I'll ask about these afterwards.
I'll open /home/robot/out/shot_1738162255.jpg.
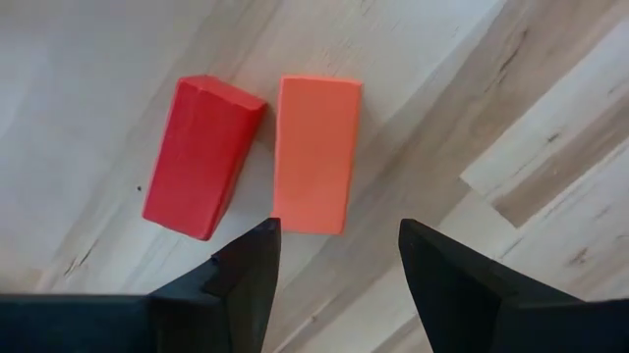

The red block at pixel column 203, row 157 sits 11.5 cm from the camera.
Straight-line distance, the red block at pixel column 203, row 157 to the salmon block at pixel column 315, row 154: 4.0 cm.
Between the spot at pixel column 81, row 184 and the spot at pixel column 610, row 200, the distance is 24.9 cm.
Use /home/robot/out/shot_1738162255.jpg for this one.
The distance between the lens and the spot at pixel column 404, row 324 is 17.2 cm.
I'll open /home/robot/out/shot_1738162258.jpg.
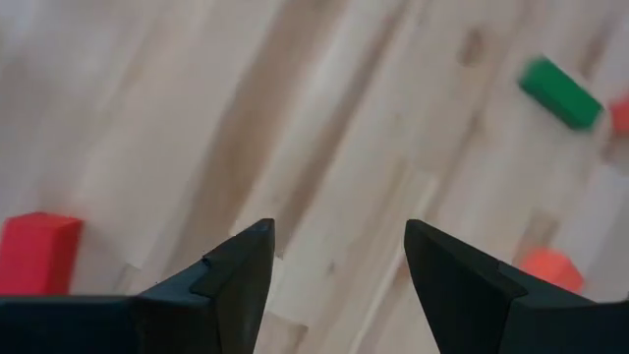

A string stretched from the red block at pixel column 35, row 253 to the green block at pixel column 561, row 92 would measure 38.9 cm.
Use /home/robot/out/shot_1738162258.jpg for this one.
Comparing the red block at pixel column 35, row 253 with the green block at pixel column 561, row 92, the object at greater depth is the green block.
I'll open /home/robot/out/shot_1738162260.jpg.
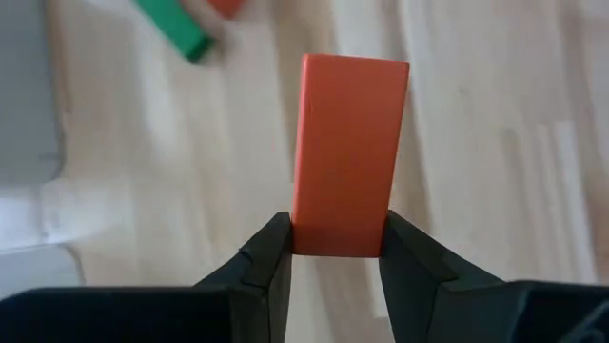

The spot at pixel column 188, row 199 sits 22.8 cm from the camera.
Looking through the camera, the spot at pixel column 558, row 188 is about 18.0 cm away.
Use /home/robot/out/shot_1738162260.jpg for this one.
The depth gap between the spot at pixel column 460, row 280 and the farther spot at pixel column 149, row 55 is 17.0 cm.
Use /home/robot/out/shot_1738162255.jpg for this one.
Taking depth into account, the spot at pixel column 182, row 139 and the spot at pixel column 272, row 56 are 4.9 cm apart.
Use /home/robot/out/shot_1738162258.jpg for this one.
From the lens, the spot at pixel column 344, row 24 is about 23.9 cm away.
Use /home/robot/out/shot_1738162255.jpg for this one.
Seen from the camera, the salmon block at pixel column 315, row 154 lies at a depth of 11.7 cm.
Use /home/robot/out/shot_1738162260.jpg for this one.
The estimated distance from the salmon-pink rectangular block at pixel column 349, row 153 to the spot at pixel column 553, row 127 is 16.4 cm.
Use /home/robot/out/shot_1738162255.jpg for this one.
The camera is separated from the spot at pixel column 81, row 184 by 14.8 cm.
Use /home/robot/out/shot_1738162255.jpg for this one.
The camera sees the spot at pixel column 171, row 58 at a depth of 13.0 cm.
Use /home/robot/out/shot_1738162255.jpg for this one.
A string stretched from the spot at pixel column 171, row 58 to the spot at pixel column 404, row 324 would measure 17.3 cm.
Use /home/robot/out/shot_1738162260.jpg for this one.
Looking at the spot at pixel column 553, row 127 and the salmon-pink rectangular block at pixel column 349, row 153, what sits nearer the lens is the salmon-pink rectangular block at pixel column 349, row 153.
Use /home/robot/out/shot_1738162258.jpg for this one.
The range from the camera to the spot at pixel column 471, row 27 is 25.8 cm.
